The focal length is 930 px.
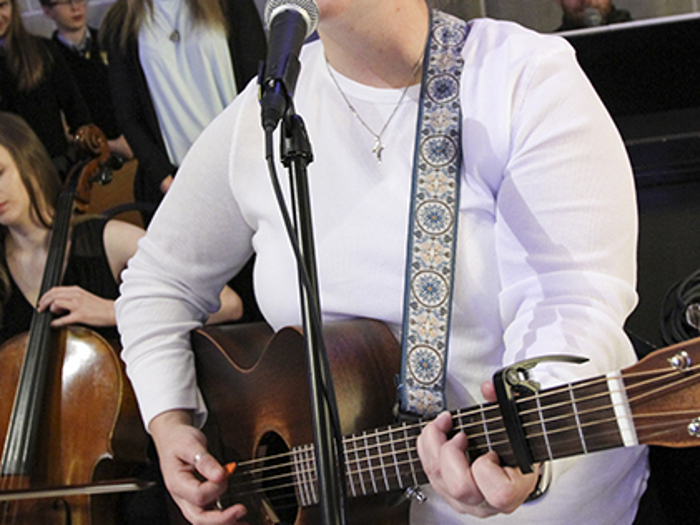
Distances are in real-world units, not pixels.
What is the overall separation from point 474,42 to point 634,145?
98 cm

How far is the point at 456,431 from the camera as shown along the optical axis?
979 mm

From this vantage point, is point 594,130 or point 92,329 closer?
point 594,130

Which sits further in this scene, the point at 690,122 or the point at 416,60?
the point at 690,122

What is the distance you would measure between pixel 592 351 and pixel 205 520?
614 mm

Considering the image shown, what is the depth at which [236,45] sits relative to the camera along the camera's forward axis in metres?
2.69

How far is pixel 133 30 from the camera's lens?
2.67 meters

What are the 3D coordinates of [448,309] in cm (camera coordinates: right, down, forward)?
(12, 6, 110)

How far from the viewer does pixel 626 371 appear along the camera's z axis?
0.85 meters

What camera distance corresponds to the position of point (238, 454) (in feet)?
4.52

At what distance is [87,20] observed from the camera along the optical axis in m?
3.88

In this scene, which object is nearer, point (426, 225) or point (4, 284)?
point (426, 225)

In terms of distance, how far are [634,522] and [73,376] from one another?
3.90ft

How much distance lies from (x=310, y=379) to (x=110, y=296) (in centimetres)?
139

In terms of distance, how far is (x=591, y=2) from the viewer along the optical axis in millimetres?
3138

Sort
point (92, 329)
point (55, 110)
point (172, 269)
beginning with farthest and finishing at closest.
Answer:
point (55, 110), point (92, 329), point (172, 269)

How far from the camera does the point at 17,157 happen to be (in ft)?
7.21

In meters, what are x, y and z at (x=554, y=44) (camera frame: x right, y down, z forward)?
(0.24, -0.26, 1.08)

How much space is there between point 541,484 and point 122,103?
2.09 m

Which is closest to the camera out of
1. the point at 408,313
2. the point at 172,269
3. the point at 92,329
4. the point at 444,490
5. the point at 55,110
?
the point at 444,490

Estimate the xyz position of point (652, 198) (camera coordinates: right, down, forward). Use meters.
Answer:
(0.65, -0.14, 1.98)

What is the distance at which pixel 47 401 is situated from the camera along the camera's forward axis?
1.93 metres

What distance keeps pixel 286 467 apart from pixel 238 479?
0.12m
